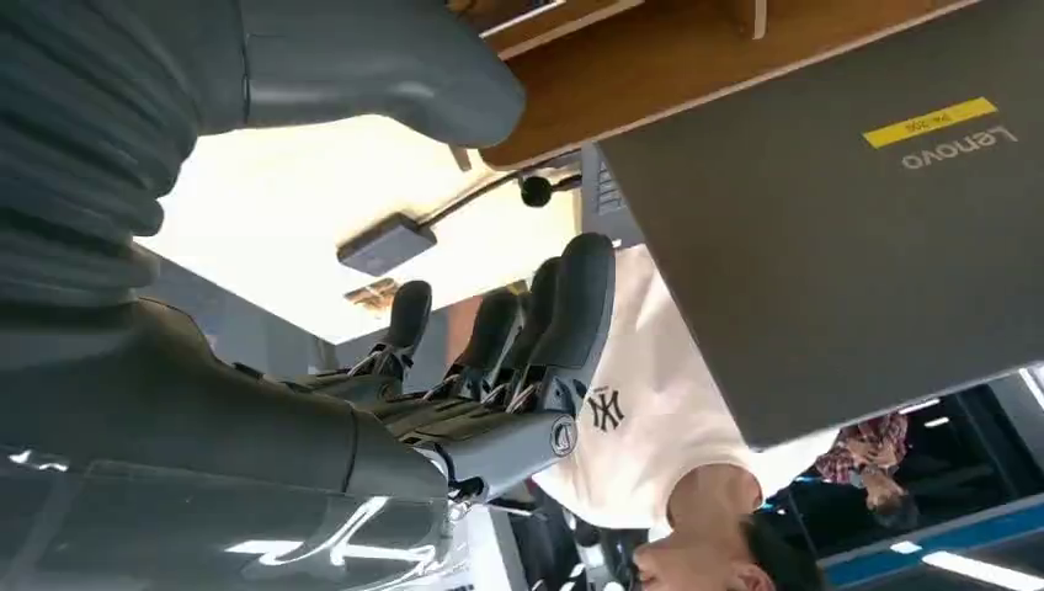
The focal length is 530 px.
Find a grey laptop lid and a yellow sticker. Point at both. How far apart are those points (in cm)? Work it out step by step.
Grey laptop lid: pixel (848, 234), depth ≈ 28.7 cm
Yellow sticker: pixel (930, 122), depth ≈ 31.5 cm
Difference in the image plane ≈ 9.7 cm
Depth difference = 31.5 - 28.7 = 2.8 cm
Straight-line distance = √(difference in the image plane² + depth difference²) = √(9.7² + 2.8²) = 10.1 cm
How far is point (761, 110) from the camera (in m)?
0.343
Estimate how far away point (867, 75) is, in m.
0.342
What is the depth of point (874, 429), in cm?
272.3
